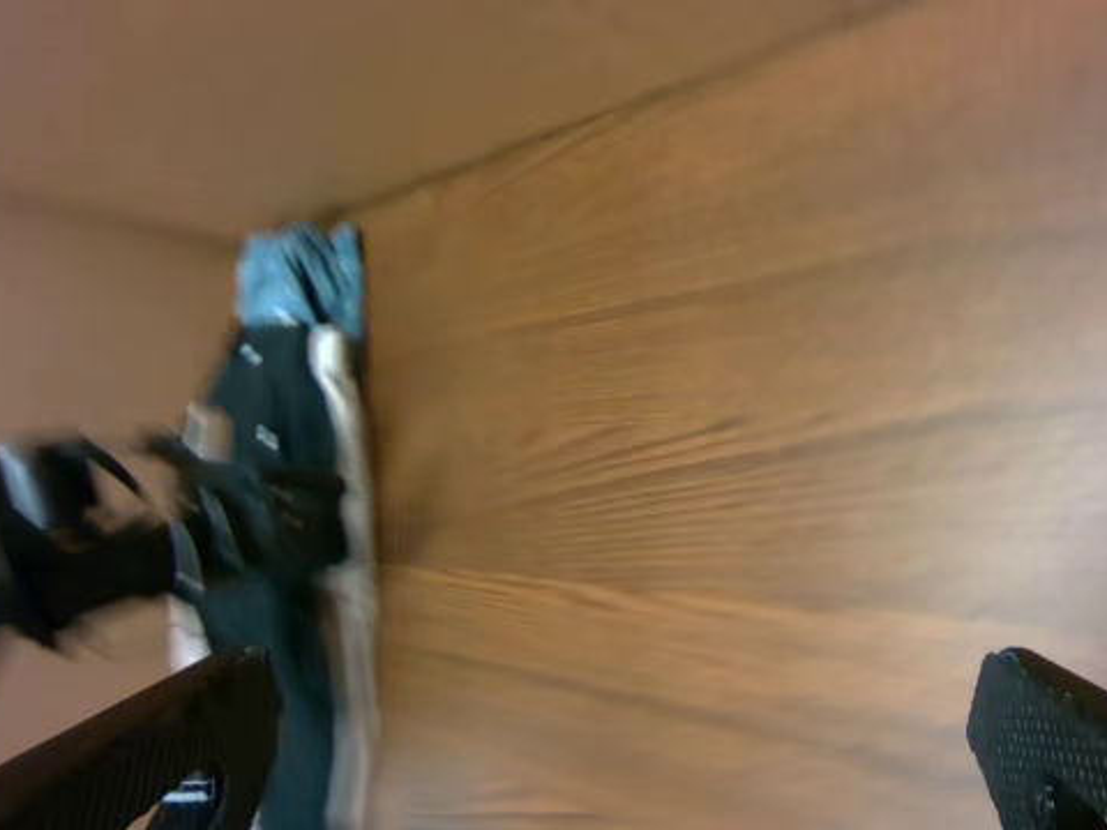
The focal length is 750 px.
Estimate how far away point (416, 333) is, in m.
0.730
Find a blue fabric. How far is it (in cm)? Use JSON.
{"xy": [300, 266], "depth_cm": 78.6}
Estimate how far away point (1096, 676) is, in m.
0.365
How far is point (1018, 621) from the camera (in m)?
0.388
